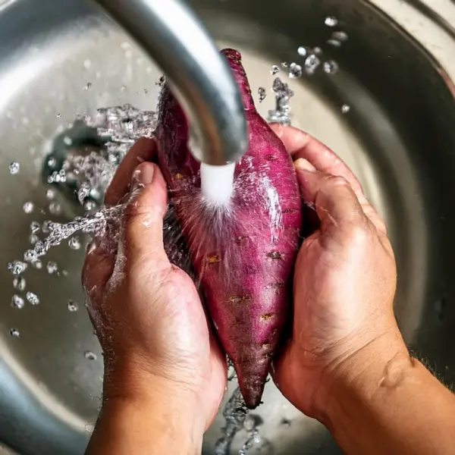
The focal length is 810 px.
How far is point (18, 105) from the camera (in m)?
0.637
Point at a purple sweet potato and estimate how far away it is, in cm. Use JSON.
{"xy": [237, 234], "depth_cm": 46.2}
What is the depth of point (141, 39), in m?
0.315
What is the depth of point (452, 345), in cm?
59.2
